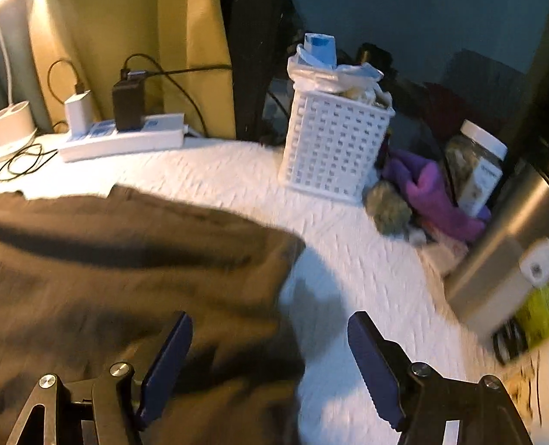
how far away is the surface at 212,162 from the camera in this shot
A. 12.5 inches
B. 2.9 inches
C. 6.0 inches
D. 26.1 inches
A. 12.5 inches

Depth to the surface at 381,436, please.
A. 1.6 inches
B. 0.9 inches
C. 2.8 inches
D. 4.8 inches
D. 4.8 inches

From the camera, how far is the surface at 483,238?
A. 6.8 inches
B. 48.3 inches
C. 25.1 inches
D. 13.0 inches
A. 6.8 inches

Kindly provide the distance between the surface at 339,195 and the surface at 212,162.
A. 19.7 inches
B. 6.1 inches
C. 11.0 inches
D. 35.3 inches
B. 6.1 inches

